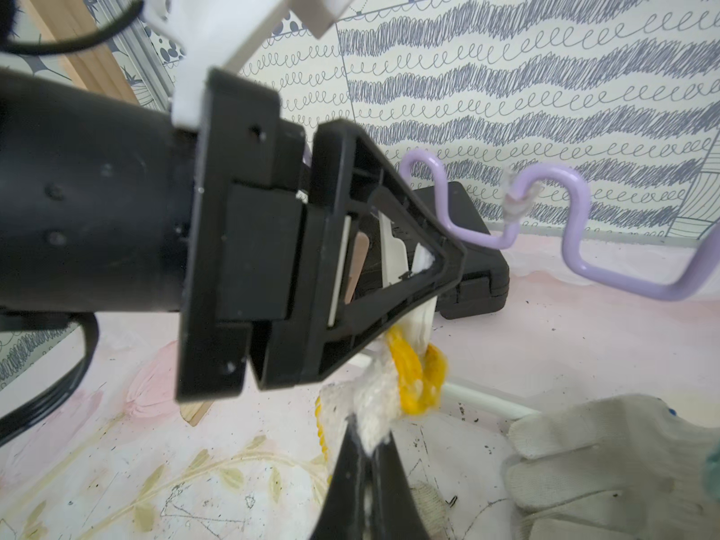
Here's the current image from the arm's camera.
Operator: Depth reading at the spot at pixel column 487, row 202? Use a full sentence.
Robot: The estimated depth of the spot at pixel column 487, row 202 from the camera is 453 millimetres.
Operator: Judge whether the spot at pixel column 576, row 135 lies more than 100 millimetres away from the camera. Return a boolean.
Robot: true
Operator: For this image, determine the depth of the spot at pixel column 672, row 30. Use a full sentence.
Robot: The camera sees the spot at pixel column 672, row 30 at a depth of 272 millimetres.
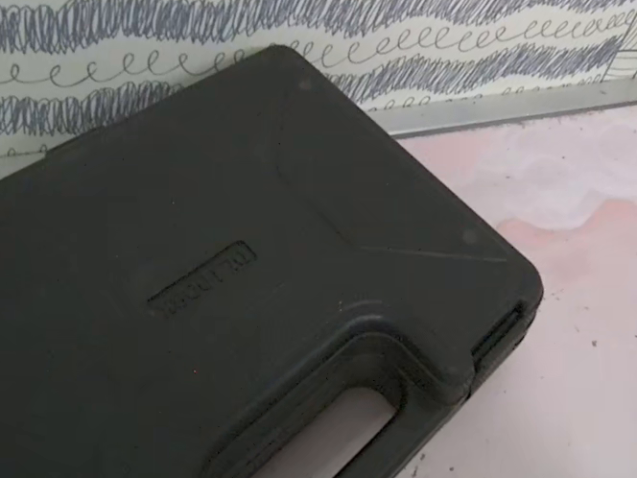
Operator: Depth reading at the spot at pixel column 360, row 53? Use a full sentence.
Robot: The estimated depth of the spot at pixel column 360, row 53 from the camera is 386 millimetres.
Operator: Judge whether the spot at pixel column 276, row 156 lies more than 640 millimetres away from the camera. Return a boolean.
Robot: false
Operator: For this image, determine the depth of the spot at pixel column 191, row 34. Use a full sentence.
Robot: The camera sees the spot at pixel column 191, row 34 at a depth of 351 millimetres.
